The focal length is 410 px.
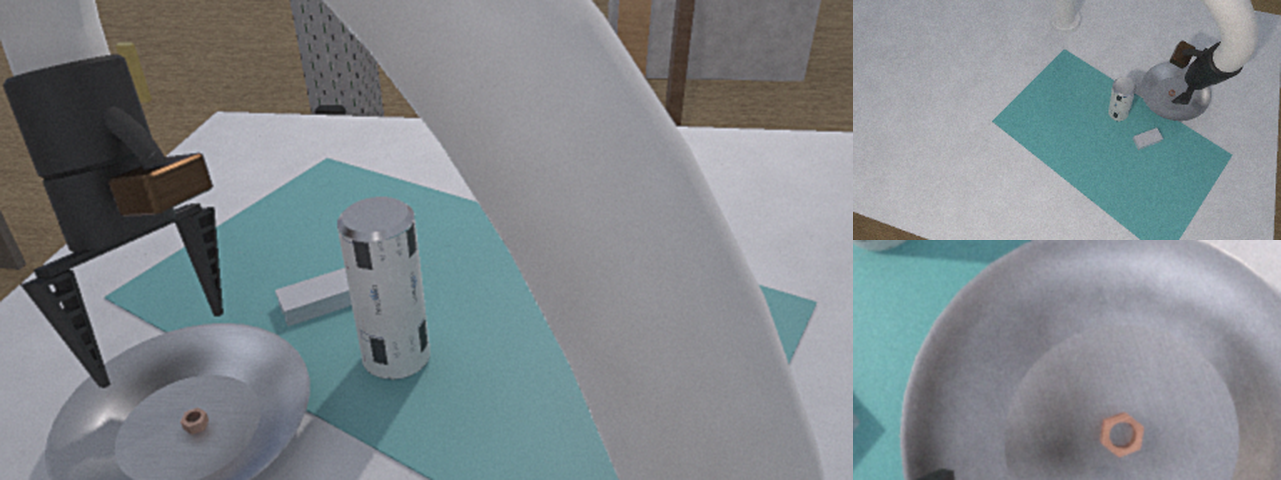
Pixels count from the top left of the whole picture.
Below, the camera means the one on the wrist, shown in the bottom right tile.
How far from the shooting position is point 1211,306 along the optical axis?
0.553 ft

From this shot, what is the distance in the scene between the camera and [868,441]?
6.91 inches

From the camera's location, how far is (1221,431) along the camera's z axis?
17.3cm

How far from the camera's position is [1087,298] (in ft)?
0.561

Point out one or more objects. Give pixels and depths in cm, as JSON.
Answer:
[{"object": "plate", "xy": [1093, 361], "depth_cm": 17.5}, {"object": "nut", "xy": [1126, 446], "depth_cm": 16.7}]

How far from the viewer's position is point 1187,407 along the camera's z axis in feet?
0.570
